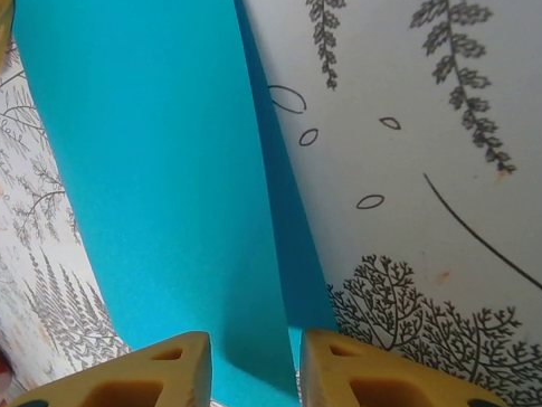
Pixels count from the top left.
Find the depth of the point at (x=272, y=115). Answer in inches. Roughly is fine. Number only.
3
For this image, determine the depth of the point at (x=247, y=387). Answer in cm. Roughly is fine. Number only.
12
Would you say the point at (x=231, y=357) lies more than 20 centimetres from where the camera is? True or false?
False.
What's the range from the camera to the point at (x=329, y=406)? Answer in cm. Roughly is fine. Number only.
7
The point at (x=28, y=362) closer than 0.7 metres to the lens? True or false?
True.
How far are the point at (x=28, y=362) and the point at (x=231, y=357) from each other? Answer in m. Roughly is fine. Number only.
0.35
